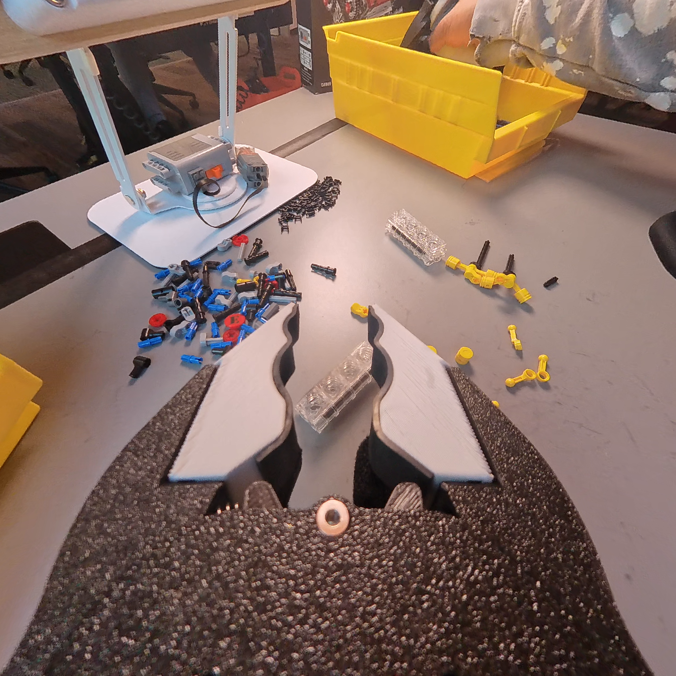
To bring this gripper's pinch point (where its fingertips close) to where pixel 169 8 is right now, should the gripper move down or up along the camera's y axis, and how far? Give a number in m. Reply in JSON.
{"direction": "up", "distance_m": 0.202}

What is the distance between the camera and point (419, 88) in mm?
332

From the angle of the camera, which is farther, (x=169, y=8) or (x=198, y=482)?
(x=169, y=8)

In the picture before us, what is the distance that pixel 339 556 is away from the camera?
0.05 metres

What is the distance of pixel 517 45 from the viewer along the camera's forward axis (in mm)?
328

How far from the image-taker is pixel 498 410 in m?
0.08

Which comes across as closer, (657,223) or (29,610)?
(29,610)

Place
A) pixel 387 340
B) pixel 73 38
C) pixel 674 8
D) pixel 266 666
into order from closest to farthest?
pixel 266 666 → pixel 387 340 → pixel 73 38 → pixel 674 8

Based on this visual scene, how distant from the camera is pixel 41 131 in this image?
200.2 cm

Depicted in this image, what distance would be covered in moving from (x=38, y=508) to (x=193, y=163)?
0.31 meters

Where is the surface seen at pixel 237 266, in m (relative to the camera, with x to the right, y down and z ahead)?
(-0.095, -0.067, 0.267)

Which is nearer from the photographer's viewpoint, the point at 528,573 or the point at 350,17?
the point at 528,573

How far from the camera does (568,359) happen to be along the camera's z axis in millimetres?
211

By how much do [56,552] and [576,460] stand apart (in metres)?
0.29

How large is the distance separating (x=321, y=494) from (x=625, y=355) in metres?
0.24

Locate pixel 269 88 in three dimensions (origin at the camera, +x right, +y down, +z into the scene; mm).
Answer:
(-422, -1528, 1737)

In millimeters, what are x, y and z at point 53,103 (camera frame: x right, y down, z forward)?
(-2317, -1912, 2311)

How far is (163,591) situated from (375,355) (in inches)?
3.23

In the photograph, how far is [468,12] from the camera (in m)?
0.34

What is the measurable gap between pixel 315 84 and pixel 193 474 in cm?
67.7

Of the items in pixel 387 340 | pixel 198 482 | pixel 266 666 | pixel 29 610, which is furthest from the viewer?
pixel 29 610

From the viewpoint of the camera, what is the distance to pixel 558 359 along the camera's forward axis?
211 millimetres

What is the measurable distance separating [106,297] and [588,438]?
1.229 feet

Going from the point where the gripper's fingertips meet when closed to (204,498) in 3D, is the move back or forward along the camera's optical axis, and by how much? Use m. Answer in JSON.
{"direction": "back", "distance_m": 0.094}

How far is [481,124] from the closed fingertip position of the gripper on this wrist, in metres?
0.30

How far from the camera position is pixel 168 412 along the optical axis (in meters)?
0.08

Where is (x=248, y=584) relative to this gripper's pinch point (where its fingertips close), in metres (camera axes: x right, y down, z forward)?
(-0.014, 0.053, -0.109)
